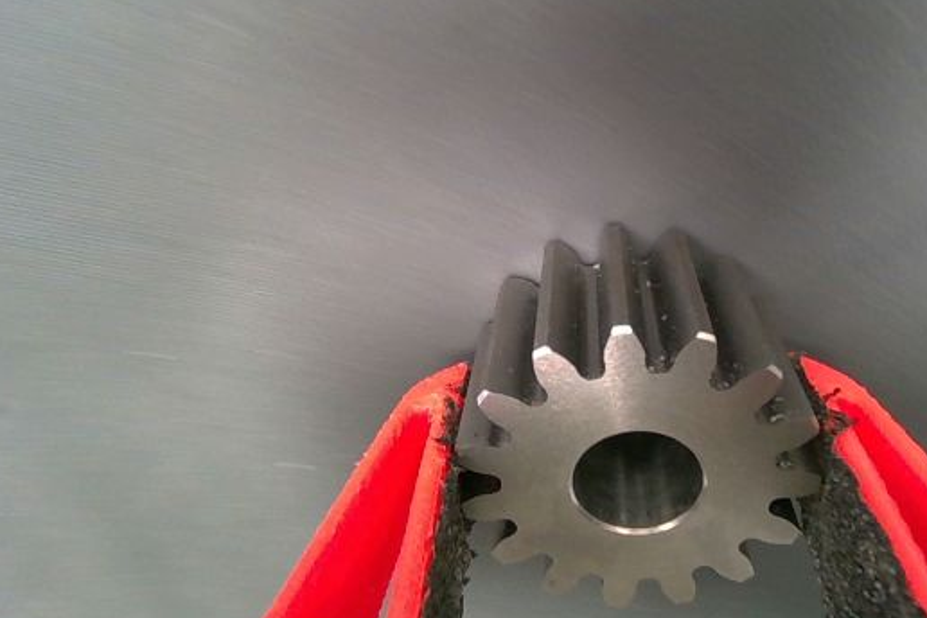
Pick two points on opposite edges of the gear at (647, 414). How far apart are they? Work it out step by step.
Actual size ≈ 3.9 cm
Edge pixels: (463, 421), (811, 409)
Apparent size = √((811 − 463)² + (421 − 409)²) = 348 px
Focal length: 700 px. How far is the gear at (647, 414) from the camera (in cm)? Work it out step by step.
Depth = focal length × actual size / apparent size = 700 × 3.9 / 348 = 7.8 cm
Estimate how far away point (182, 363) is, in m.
0.102
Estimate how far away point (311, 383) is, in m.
0.103
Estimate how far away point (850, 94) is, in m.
0.084
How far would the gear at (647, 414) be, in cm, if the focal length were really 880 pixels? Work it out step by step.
Depth = focal length × actual size / apparent size = 880 × 3.9 / 348 = 9.9 cm
